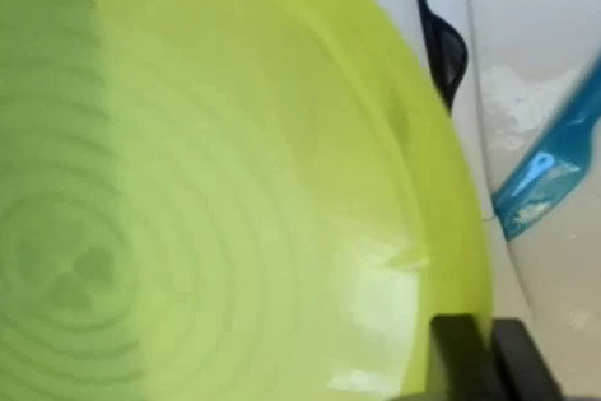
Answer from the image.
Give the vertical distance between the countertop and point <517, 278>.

It's 0.0 cm up.

